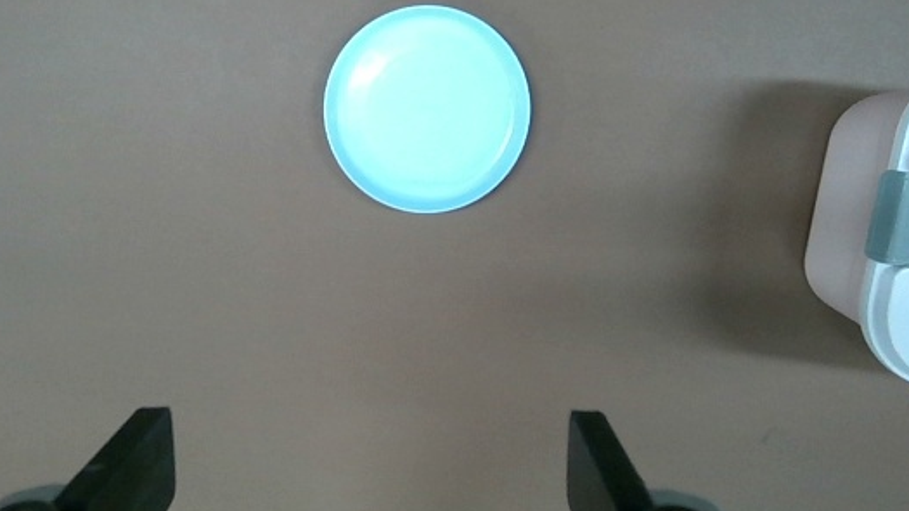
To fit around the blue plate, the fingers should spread 0.19 m.
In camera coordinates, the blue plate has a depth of 0.61 m.
